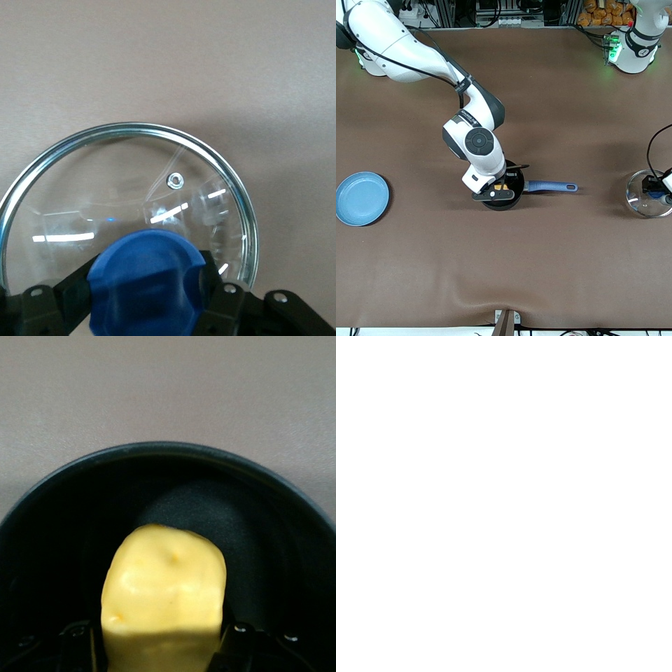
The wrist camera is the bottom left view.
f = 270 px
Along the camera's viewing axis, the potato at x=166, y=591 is 11.5 centimetres out.
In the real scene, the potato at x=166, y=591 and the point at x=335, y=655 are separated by 8.0 centimetres, point to point.
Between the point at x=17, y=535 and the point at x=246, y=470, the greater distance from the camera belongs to the point at x=17, y=535.
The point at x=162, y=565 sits 11.9 centimetres from the camera.
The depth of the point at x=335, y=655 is 11.3 centimetres.
